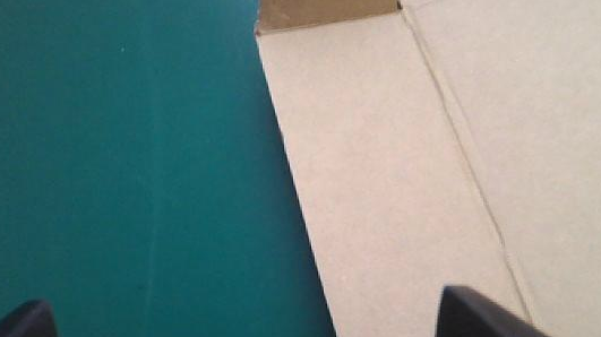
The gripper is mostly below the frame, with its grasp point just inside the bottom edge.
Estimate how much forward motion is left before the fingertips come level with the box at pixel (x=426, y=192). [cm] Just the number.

20.0

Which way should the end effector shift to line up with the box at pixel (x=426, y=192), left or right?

right

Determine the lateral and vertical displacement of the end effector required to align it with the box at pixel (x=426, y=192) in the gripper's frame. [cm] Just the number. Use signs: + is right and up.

(10.8, -4.6)

